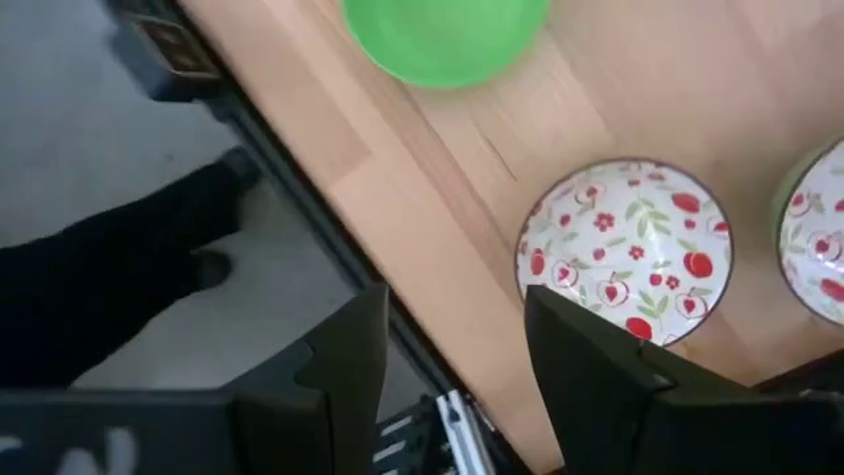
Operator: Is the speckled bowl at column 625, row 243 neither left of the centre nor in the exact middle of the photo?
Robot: yes
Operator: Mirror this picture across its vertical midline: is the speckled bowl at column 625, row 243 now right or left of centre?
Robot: left
